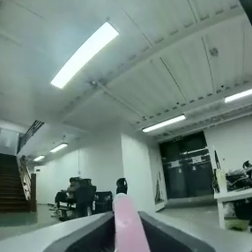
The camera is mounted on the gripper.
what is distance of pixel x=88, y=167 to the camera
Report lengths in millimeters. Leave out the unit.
3615
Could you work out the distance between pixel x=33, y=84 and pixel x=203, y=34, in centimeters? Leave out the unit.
288.7
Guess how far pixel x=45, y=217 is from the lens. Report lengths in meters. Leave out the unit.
2.354
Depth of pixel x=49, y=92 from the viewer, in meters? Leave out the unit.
2.481
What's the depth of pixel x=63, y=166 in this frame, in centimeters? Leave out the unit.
421.6
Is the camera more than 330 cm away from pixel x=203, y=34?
No
